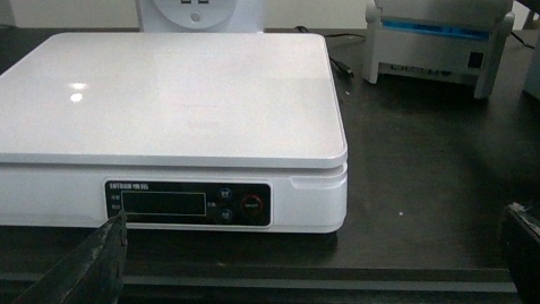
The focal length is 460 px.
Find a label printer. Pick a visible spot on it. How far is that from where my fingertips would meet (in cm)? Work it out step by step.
Where the fingertips would meet: at (305, 229), depth ≈ 10.1 cm
Label printer: at (440, 15), depth ≈ 58.4 cm
Forward = object depth - fingertip depth = 58.4 - 10.1 = 48.3 cm
Right of the fingertips ≈ 21.7 cm
Down from the fingertips ≈ -16.5 cm
Total distance = sqrt(forward^2 + right^2 + down^2) = sqrt(48.3^2 + 21.7^2 + (-16.5)^2) = 55.5 cm
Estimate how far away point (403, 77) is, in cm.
68.3
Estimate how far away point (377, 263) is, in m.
0.37
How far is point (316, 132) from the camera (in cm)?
38.3
